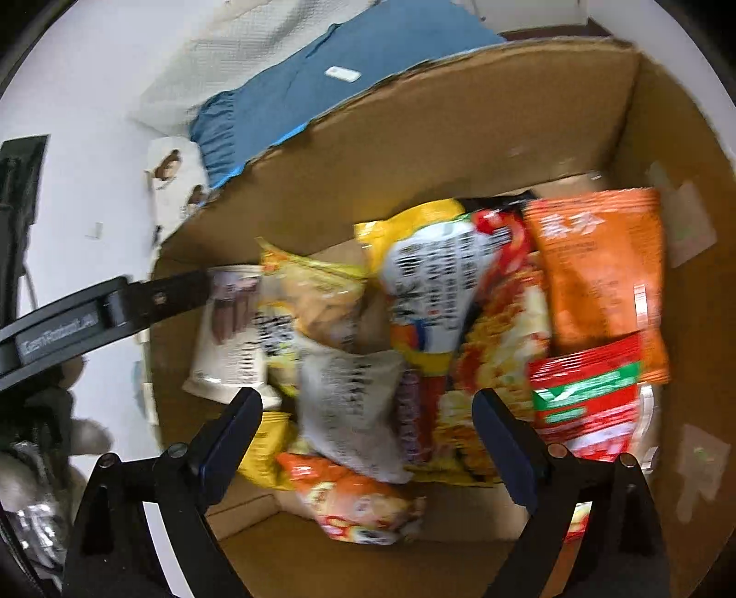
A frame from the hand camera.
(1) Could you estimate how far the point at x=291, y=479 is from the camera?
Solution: 5.6 in.
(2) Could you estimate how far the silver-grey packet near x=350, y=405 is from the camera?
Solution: 5.0 in.
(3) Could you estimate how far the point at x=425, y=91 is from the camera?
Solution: 3.0 in.
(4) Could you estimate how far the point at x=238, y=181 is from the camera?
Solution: 4.3 in.
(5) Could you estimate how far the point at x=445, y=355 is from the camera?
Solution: 4.9 in.
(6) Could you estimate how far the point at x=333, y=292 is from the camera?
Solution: 5.6 in.
